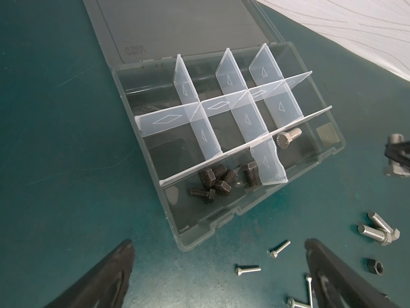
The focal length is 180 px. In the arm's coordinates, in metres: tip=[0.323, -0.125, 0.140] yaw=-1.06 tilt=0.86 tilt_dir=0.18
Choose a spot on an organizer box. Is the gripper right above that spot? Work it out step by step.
Organizer box: at (193, 219)
Going straight down, the gripper lands at: (185, 236)
Error right in the picture: about 0.016 m
Error up in the picture: about 0.014 m
Picture right, in the arm's axes = (cos(yaw), sin(yaw)) = (cos(-1.06), sin(-1.06)) = (0.489, -0.872)
Picture up, in the arm's axes = (-sin(yaw), cos(yaw)) = (0.872, 0.489)
Move = error right * picture right + error up * picture up = 0.016 * (0.489, -0.872) + 0.014 * (0.872, 0.489) = (0.020, -0.007) m
Goal = tip + move = (0.323, -0.125) + (0.020, -0.007) = (0.343, -0.132) m
Length of the move = sqrt(0.020^2 + (-0.007)^2) = 0.021 m
Lined up (within 0.02 m)? 0.021 >= 0.02, so no
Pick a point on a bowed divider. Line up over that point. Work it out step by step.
Bowed divider: at (267, 162)
Going straight down, the gripper lands at: (185, 236)
Error right in the picture: about 0.107 m
Error up in the picture: about 0.081 m
Picture right, in the arm's axes = (cos(yaw), sin(yaw)) = (cos(-1.06), sin(-1.06)) = (0.489, -0.872)
Picture up, in the arm's axes = (-sin(yaw), cos(yaw)) = (0.872, 0.489)
Move = error right * picture right + error up * picture up = 0.107 * (0.489, -0.872) + 0.081 * (0.872, 0.489) = (0.123, -0.054) m
Goal = tip + move = (0.323, -0.125) + (0.123, -0.054) = (0.446, -0.179) m
Length of the move = sqrt(0.123^2 + (-0.054)^2) = 0.134 m
Lined up before moving (within 0.02 m)? 0.134 >= 0.02, so no
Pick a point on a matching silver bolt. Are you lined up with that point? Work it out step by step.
Matching silver bolt: at (288, 137)
Going straight down, the gripper lands at: (185, 236)
Error right in the picture: about 0.157 m
Error up in the picture: about 0.127 m
Picture right, in the arm's axes = (cos(yaw), sin(yaw)) = (cos(-1.06), sin(-1.06)) = (0.489, -0.872)
Picture up, in the arm's axes = (-sin(yaw), cos(yaw)) = (0.872, 0.489)
Move = error right * picture right + error up * picture up = 0.157 * (0.489, -0.872) + 0.127 * (0.872, 0.489) = (0.188, -0.075) m
Goal = tip + move = (0.323, -0.125) + (0.188, -0.075) = (0.511, -0.200) m
Length of the move = sqrt(0.188^2 + (-0.075)^2) = 0.202 m
Lined up (within 0.02 m)? 0.202 >= 0.02, so no
